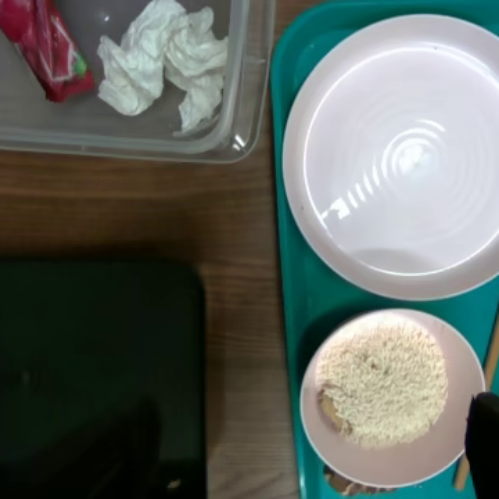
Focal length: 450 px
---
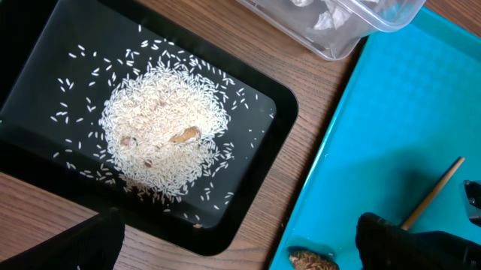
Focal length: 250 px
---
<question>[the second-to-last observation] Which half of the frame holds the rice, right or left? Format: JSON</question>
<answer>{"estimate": "right"}</answer>
